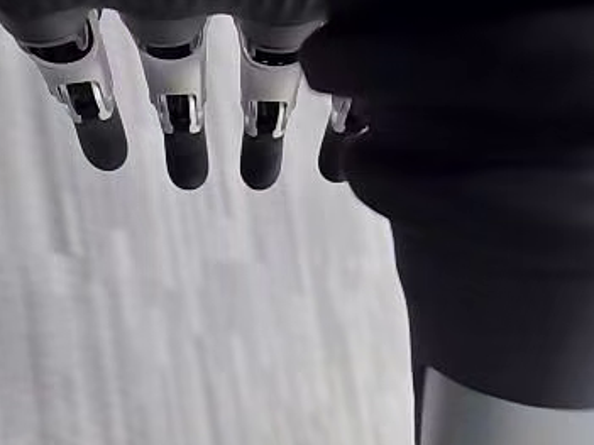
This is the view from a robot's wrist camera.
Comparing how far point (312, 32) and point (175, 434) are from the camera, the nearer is point (312, 32).
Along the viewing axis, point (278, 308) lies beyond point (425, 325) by 113.7 cm.
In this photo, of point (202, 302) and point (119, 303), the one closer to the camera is point (119, 303).
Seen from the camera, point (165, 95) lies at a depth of 17.2 cm.
